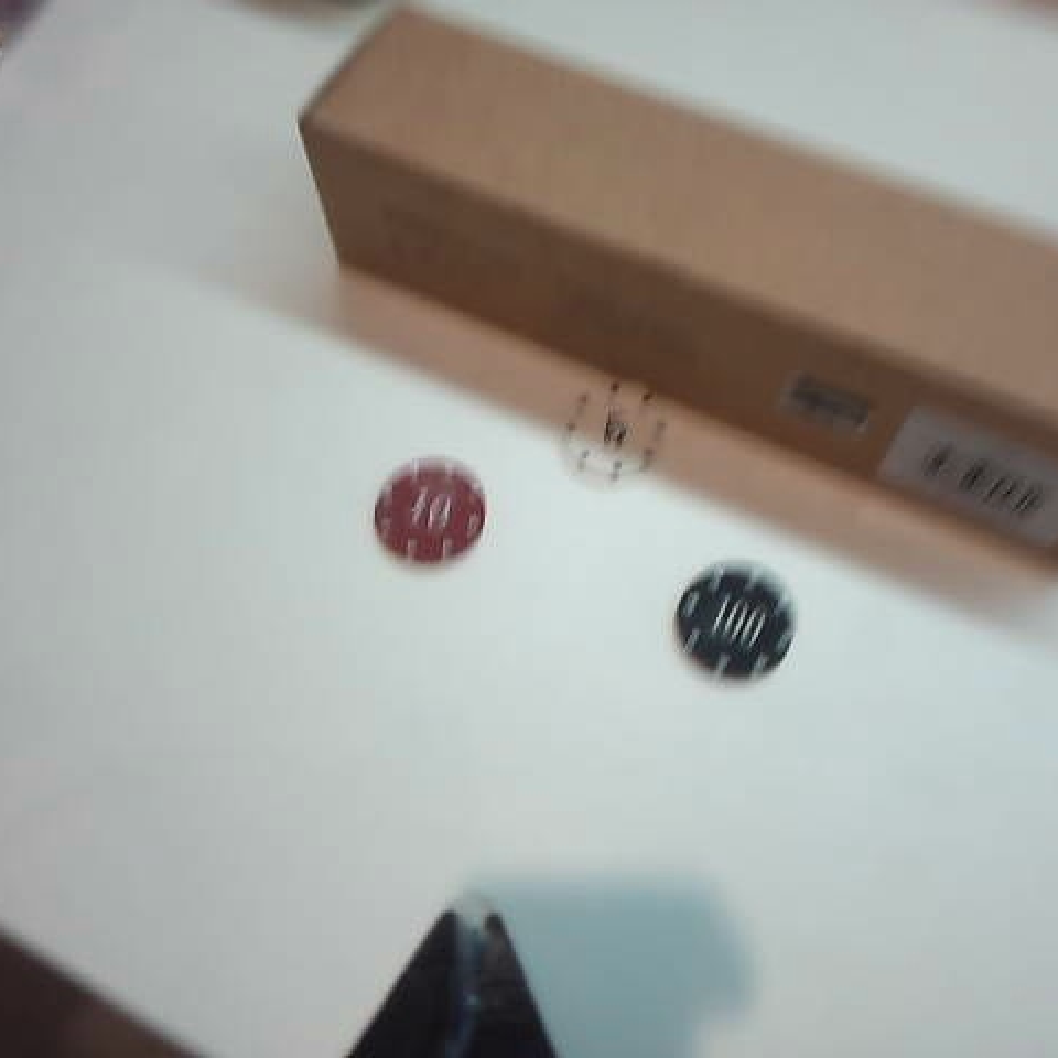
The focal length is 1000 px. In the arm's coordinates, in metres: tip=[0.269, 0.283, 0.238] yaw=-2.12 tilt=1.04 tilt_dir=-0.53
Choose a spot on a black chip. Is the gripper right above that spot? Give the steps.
Black chip: at (739, 618)
Where the gripper would land: (554, 1015)
Gap right in the picture ≈ 0.058 m
Gap up in the picture ≈ 0.119 m
Picture right, in the arm's axes = (cos(yaw), sin(yaw)) = (cos(-2.12), sin(-2.12)) = (-0.522, -0.853)
Picture up, in the arm's axes = (-sin(yaw), cos(yaw)) = (0.853, -0.522)
Move = gap right × picture right + gap up × picture up = 0.058 × (-0.522, -0.853) + 0.119 × (0.853, -0.522) = (0.071, -0.112) m
Goal = tip + move = (0.269, 0.283) + (0.071, -0.112) = (0.340, 0.171) m
Distance to move = √(0.071² + (-0.112)²) = 0.133 m
Lined up (within 0.02 m)? 0.133 ≥ 0.02, so no
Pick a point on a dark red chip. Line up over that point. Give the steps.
Dark red chip: at (430, 512)
Where the gripper would land: (554, 1015)
Gap right in the picture ≈ -0.046 m
Gap up in the picture ≈ 0.154 m
Picture right, in the arm's axes = (cos(yaw), sin(yaw)) = (cos(-2.12), sin(-2.12)) = (-0.522, -0.853)
Picture up, in the arm's axes = (-sin(yaw), cos(yaw)) = (0.853, -0.522)
Move = gap right × picture right + gap up × picture up = -0.046 × (-0.522, -0.853) + 0.154 × (0.853, -0.522) = (0.155, -0.041) m
Goal = tip + move = (0.269, 0.283) + (0.155, -0.041) = (0.424, 0.242) m
Distance to move = √(0.155² + (-0.041)²) = 0.160 m
Lined up to begin with (within 0.02 m)? 0.160 ≥ 0.02, so no
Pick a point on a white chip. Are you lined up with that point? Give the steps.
White chip: at (611, 430)
Where the gripper would land: (554, 1015)
Gap right in the picture ≈ 0.015 m
Gap up in the picture ≈ 0.188 m
Picture right, in the arm's axes = (cos(yaw), sin(yaw)) = (cos(-2.12), sin(-2.12)) = (-0.522, -0.853)
Picture up, in the arm's axes = (-sin(yaw), cos(yaw)) = (0.853, -0.522)
Move = gap right × picture right + gap up × picture up = 0.015 × (-0.522, -0.853) + 0.188 × (0.853, -0.522) = (0.153, -0.111) m
Goal = tip + move = (0.269, 0.283) + (0.153, -0.111) = (0.422, 0.172) m
Distance to move = √(0.153² + (-0.111)²) = 0.189 m
Lined up (within 0.02 m)? 0.189 ≥ 0.02, so no
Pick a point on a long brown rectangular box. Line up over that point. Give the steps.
Long brown rectangular box: at (772, 278)
Where the gripper would land: (554, 1015)
Gap right in the picture ≈ 0.063 m
Gap up in the picture ≈ 0.197 m
Picture right, in the arm's axes = (cos(yaw), sin(yaw)) = (cos(-2.12), sin(-2.12)) = (-0.522, -0.853)
Picture up, in the arm's axes = (-sin(yaw), cos(yaw)) = (0.853, -0.522)
Move = gap right × picture right + gap up × picture up = 0.063 × (-0.522, -0.853) + 0.197 × (0.853, -0.522) = (0.135, -0.157) m
Goal = tip + move = (0.269, 0.283) + (0.135, -0.157) = (0.404, 0.126) m
Distance to move = √(0.135² + (-0.157)²) = 0.207 m
Lined up to begin with (within 0.02 m)? 0.207 ≥ 0.02, so no
